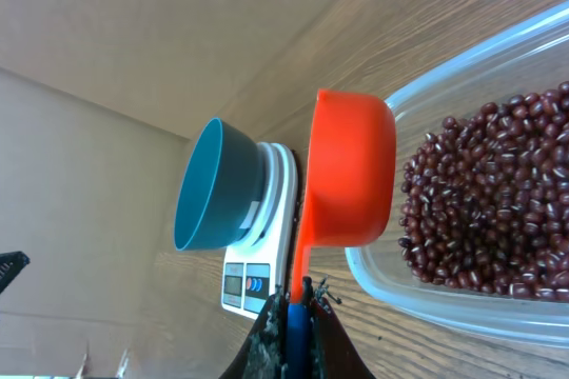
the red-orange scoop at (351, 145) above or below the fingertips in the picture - Above
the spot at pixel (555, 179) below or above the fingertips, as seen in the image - Above
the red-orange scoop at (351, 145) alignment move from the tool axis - Right 0.5 inches; up 1.5 inches
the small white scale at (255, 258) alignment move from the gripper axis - Left 2.5 inches; down 6.8 inches
